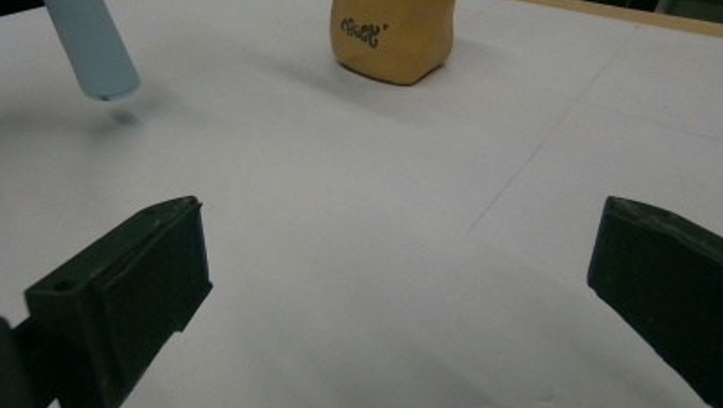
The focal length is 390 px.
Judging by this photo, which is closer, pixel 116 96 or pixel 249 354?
pixel 249 354

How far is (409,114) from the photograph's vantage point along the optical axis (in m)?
0.233

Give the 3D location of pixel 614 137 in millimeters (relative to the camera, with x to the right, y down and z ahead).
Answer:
(136, -36, 208)

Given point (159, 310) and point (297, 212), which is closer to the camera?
point (159, 310)

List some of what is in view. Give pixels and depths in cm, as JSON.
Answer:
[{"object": "pot", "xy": [392, 29], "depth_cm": 23.1}]

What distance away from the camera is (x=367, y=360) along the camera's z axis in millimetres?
129

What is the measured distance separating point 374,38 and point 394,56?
0.053ft

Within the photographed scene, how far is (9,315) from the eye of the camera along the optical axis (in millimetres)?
141

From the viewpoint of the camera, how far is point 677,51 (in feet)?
0.906

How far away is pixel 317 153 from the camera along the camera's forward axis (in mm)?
210

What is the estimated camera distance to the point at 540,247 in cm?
15.9

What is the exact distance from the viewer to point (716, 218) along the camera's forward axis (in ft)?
0.538

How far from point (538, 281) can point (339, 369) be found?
0.081 m

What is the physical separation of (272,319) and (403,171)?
0.095m

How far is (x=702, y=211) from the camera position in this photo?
0.167 m

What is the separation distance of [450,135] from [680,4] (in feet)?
5.030

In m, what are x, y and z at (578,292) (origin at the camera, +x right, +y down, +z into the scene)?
(0.080, 0.032, 0.143)

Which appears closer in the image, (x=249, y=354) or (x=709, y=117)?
(x=249, y=354)
